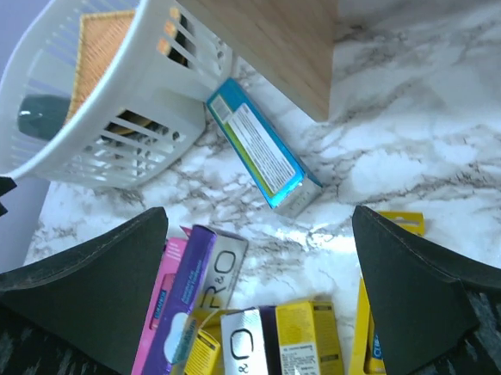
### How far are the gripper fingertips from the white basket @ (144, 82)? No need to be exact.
0.27 meters

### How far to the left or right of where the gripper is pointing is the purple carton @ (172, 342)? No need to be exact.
Left: 0.09 meters

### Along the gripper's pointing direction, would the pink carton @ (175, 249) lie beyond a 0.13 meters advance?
No

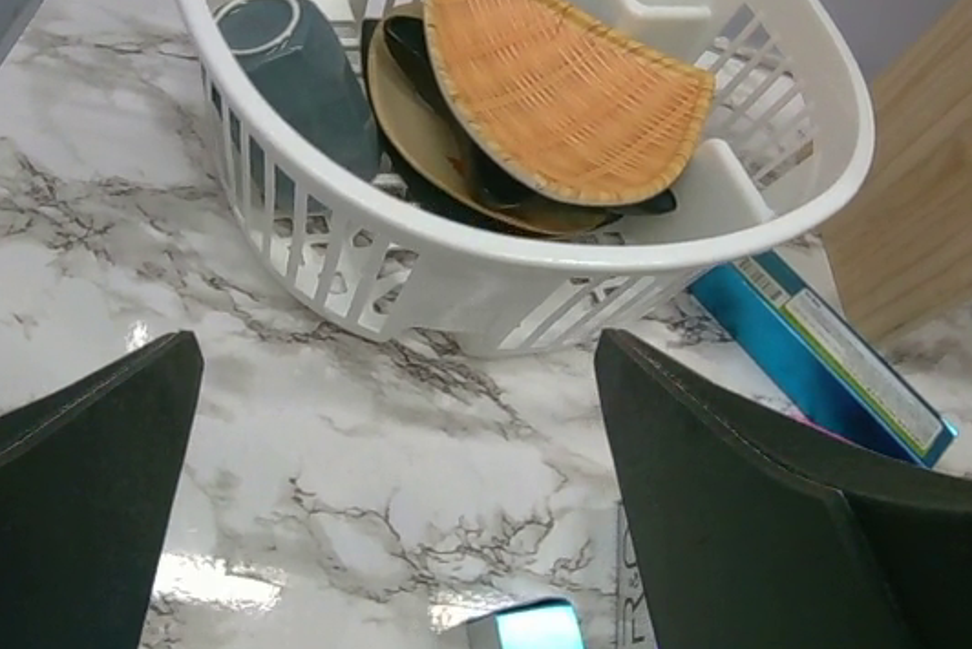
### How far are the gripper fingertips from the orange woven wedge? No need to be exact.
0.38 meters

